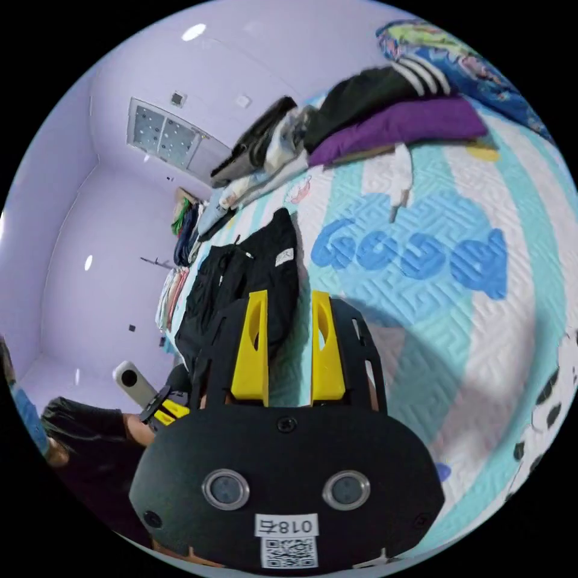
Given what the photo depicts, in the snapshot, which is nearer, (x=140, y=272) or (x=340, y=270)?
(x=340, y=270)

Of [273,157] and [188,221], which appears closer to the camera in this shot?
[273,157]

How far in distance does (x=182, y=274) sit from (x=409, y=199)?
85.3 cm

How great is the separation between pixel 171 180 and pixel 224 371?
246.8 centimetres

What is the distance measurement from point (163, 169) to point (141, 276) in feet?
4.392

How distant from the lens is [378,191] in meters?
0.162

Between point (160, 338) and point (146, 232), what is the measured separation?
1456 mm

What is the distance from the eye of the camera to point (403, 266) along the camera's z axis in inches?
4.94

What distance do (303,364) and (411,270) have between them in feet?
0.436

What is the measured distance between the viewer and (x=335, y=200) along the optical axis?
8.03 inches

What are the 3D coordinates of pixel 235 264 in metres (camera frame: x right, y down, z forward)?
(-0.107, -0.059, 0.315)

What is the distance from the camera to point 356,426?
0.142 feet

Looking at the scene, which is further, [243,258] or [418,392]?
[243,258]

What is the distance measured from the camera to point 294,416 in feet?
0.155

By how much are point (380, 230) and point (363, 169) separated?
0.369ft

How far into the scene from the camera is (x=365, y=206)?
0.170m

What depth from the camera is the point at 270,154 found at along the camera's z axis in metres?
0.268

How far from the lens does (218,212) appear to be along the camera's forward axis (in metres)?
0.474

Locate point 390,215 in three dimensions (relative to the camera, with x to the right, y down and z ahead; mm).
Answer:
(100, -82, 145)

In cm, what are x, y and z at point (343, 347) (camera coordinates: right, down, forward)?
(2.5, 2.5, 7.8)

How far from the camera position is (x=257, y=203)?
1.302ft

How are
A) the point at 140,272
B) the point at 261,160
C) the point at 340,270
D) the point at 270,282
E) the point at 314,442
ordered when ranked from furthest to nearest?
the point at 140,272
the point at 261,160
the point at 270,282
the point at 340,270
the point at 314,442

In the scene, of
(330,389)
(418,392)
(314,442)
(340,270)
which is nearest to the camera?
(314,442)
